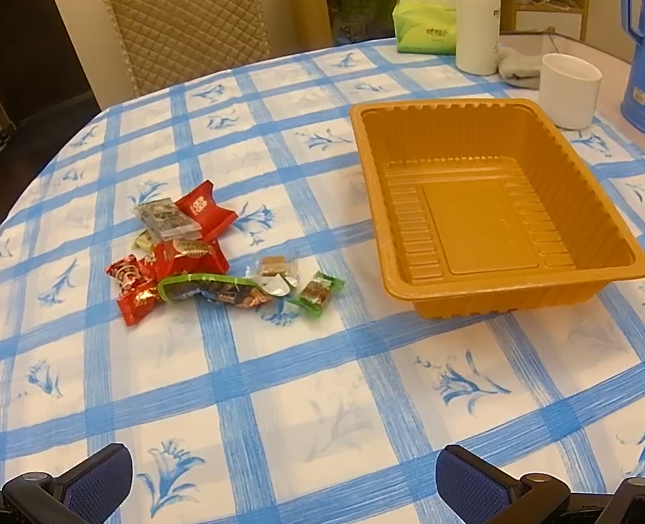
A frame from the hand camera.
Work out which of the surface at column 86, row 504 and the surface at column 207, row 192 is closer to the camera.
The nearer one is the surface at column 86, row 504.
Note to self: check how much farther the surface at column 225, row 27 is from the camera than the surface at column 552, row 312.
885 millimeters.
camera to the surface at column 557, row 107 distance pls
541 millimeters from the camera.
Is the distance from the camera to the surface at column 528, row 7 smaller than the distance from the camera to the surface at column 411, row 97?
no
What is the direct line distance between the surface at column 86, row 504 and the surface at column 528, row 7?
Looks like 1582 millimeters.
